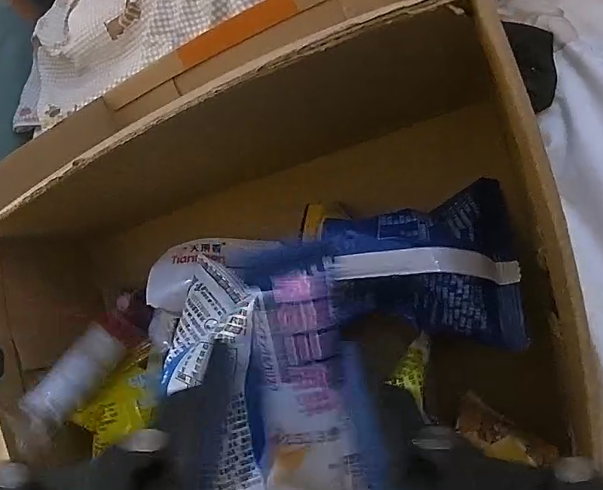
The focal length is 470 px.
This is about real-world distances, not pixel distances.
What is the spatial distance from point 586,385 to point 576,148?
166 mm

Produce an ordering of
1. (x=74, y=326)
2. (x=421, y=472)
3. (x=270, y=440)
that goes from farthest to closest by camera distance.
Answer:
(x=74, y=326), (x=270, y=440), (x=421, y=472)

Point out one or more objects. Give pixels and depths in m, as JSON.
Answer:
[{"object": "box", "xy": [267, 126], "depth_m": 0.175}, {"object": "dark blue packet", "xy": [448, 277], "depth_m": 0.166}]

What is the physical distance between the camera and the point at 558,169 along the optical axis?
0.22m

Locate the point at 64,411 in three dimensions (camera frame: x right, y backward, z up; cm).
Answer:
(-12.6, -21.4, -9.0)

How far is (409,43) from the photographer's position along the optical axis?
12.8 cm

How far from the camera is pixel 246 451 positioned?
152 millimetres

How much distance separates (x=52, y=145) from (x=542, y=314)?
322 millimetres

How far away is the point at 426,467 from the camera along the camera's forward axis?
2.92 inches

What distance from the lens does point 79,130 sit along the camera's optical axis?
321mm

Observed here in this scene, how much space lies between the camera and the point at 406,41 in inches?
4.97

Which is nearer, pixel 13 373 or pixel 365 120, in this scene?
pixel 365 120

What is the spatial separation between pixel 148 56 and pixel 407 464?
524mm

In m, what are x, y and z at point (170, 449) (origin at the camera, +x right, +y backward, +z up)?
(-0.024, -0.079, -0.039)

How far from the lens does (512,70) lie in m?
0.10

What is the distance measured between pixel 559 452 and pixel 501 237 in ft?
0.32

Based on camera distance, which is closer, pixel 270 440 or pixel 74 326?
pixel 270 440

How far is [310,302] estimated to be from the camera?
14.6 centimetres
